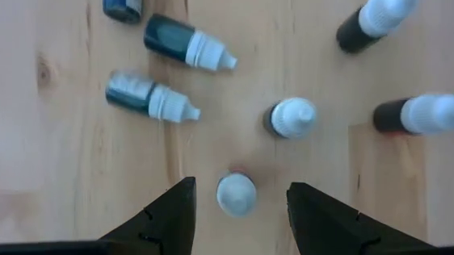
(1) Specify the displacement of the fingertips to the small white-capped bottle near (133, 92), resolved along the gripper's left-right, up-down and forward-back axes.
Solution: left 53 mm, then up 36 mm, then forward 33 mm
